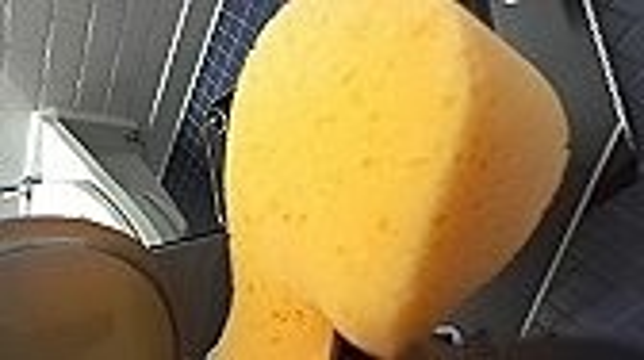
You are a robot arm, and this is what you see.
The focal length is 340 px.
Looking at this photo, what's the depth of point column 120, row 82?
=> 94.3 centimeters
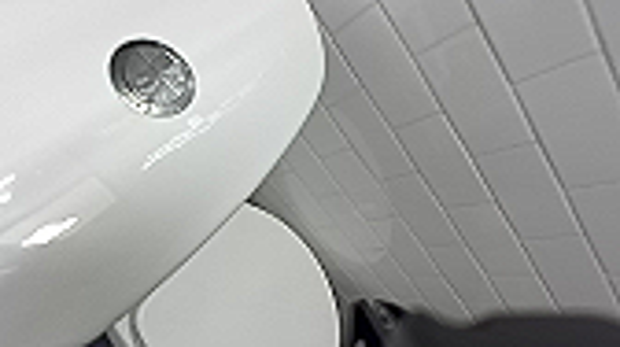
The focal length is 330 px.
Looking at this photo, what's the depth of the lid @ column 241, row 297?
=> 63.0 centimeters
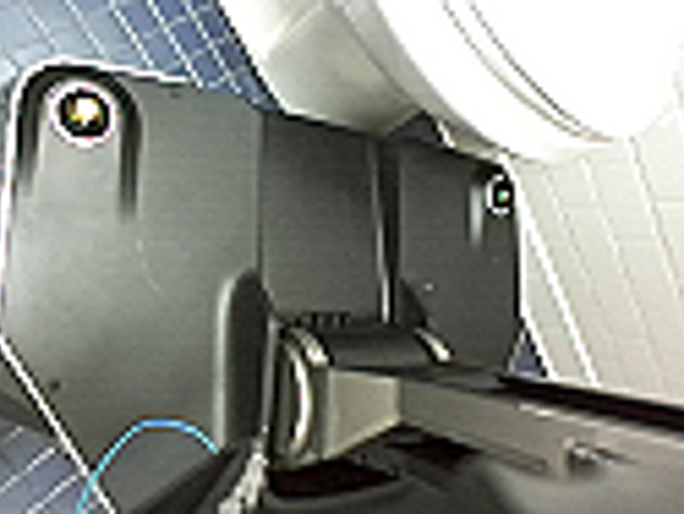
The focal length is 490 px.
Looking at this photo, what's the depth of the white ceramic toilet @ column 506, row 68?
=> 46.8 centimeters
